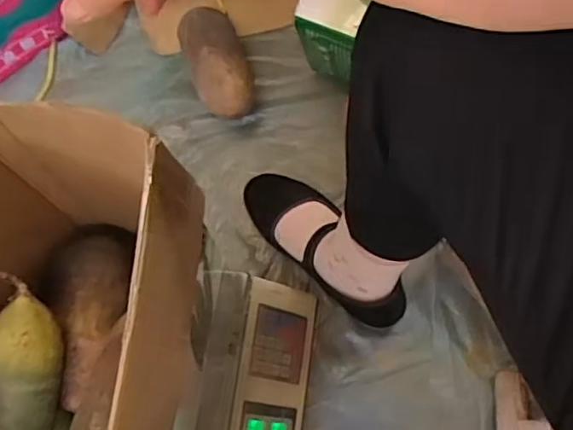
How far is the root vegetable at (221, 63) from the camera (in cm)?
75.2
